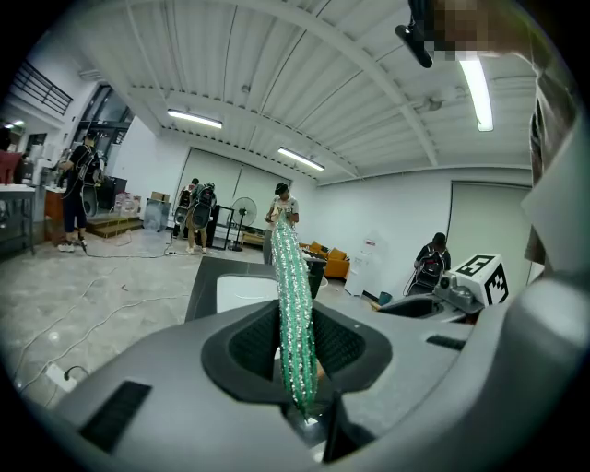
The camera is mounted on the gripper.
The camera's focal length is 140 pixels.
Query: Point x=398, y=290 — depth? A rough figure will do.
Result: 207 centimetres
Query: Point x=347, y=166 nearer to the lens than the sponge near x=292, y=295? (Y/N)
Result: N
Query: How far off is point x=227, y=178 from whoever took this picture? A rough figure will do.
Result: 390 centimetres
